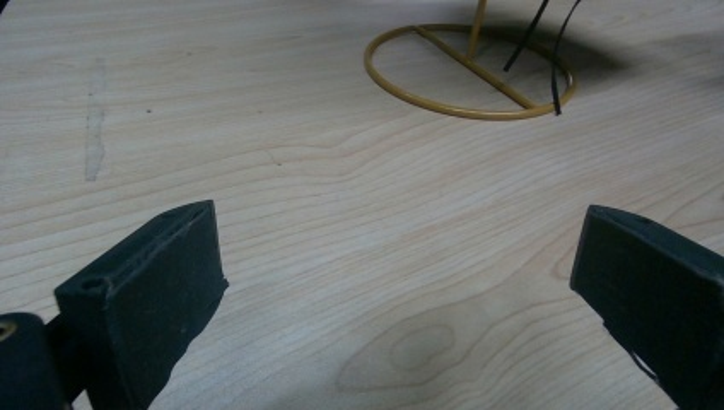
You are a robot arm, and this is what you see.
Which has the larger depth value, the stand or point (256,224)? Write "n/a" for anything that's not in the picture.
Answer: The stand
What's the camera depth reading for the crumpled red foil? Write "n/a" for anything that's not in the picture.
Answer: n/a
